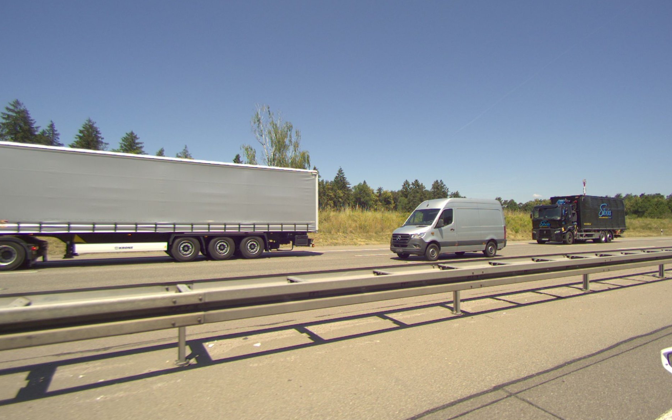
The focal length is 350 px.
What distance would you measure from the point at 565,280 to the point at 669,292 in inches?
70.0

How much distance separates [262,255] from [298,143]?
1289 inches

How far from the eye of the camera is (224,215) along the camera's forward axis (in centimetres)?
1488

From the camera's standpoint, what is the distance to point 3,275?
9408mm

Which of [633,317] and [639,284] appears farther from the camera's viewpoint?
[639,284]

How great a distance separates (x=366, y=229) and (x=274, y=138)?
2421 cm

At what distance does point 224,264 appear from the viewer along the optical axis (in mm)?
12049

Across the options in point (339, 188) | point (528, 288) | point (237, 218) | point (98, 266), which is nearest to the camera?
point (528, 288)

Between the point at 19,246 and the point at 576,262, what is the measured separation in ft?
51.3

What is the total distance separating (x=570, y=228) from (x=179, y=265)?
30.3 metres

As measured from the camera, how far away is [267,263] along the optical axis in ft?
40.4

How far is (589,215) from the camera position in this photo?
30.6 meters

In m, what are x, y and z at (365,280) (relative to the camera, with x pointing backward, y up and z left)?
(-4.25, -0.82, -0.36)

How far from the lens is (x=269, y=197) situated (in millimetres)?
15884

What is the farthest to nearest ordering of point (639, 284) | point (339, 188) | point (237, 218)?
1. point (339, 188)
2. point (237, 218)
3. point (639, 284)

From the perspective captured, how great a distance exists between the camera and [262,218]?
1564 centimetres

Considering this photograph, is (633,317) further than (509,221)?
No

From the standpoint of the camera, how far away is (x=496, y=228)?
646 inches

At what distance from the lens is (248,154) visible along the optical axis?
156 feet

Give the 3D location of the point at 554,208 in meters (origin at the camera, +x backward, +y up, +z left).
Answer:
(-31.08, 0.11, -19.25)

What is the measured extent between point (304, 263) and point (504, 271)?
25.3 feet

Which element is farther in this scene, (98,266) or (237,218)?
(237,218)

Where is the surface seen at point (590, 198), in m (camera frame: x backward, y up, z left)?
(-30.56, 0.99, -22.04)
